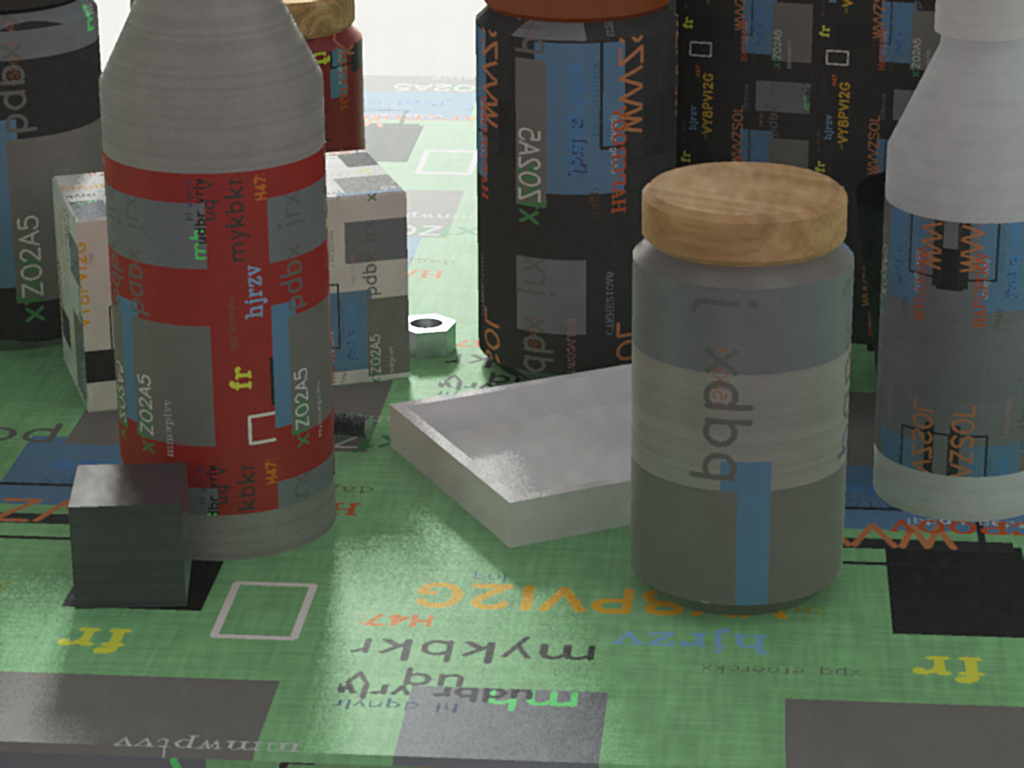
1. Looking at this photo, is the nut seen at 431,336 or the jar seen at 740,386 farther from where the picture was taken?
The nut
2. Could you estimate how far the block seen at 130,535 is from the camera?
31.9 in
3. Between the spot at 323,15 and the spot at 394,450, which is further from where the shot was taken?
The spot at 323,15
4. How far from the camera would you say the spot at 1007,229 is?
33.1 in
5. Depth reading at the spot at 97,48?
40.1 in
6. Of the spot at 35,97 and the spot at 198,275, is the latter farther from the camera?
No
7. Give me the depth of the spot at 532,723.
29.4 in
